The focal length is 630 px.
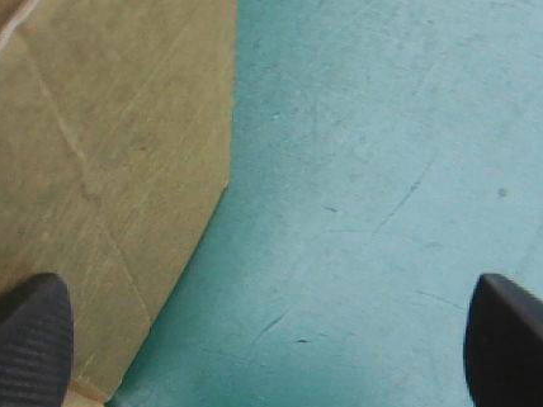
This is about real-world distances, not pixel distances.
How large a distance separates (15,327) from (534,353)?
0.260 feet

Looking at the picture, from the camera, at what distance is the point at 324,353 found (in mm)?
254

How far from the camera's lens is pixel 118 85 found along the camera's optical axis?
122mm

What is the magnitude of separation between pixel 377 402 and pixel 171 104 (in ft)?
0.505

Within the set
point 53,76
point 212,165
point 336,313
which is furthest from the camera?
point 336,313

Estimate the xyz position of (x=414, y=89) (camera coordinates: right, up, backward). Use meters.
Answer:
(0.065, 0.052, -0.285)

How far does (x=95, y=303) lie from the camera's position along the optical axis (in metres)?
0.171

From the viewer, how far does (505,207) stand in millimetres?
272

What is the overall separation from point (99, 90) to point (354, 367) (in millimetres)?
175

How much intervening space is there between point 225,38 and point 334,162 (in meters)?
0.115

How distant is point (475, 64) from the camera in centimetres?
28.9

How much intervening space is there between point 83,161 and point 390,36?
0.673 ft

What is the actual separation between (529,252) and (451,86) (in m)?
0.080

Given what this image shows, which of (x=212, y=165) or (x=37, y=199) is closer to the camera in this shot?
(x=37, y=199)

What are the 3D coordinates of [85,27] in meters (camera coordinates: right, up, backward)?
(-0.030, 0.029, -0.101)

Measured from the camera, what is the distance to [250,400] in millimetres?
249

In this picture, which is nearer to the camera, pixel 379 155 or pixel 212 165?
pixel 212 165

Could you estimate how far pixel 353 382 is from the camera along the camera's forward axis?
0.252 meters

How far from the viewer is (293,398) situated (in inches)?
9.83

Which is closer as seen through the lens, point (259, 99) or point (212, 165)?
point (212, 165)

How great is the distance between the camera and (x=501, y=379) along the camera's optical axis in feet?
0.359

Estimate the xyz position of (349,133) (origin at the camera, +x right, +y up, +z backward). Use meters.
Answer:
(0.035, 0.031, -0.278)

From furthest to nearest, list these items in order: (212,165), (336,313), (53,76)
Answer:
(336,313) > (212,165) > (53,76)
